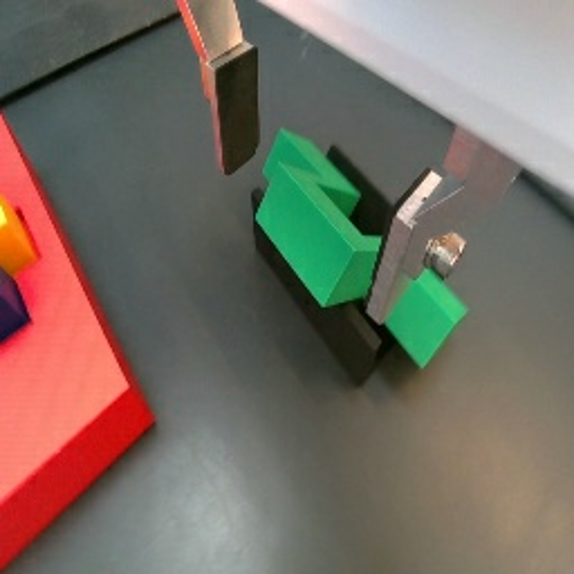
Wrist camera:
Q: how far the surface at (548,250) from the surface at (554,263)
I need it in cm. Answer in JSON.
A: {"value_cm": 1.1}
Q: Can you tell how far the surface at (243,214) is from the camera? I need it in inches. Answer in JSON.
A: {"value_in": 12.1}
